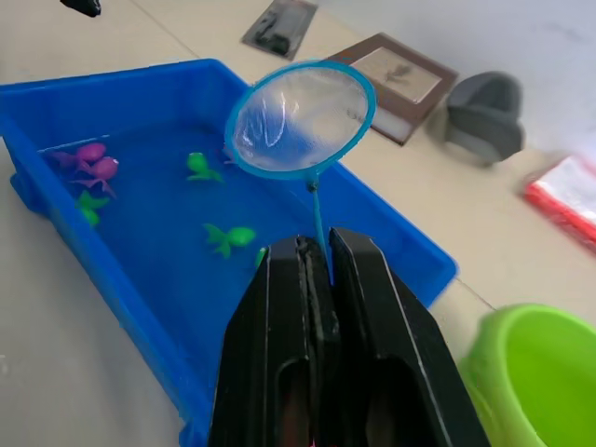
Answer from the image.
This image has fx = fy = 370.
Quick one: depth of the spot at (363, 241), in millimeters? 80 millimetres
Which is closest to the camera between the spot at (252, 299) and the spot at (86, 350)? the spot at (252, 299)
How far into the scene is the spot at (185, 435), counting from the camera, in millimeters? 187 millimetres
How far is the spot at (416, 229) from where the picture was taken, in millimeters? 281 millimetres
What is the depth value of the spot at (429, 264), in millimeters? 273 millimetres
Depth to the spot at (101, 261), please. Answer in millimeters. 201 millimetres
